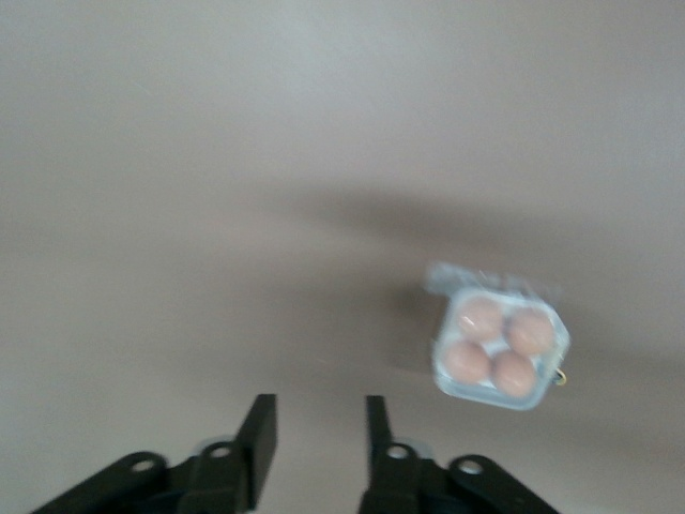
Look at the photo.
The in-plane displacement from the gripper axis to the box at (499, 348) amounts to 156 millimeters right and 40 millimeters down.
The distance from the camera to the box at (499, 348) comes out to 393 millimeters.
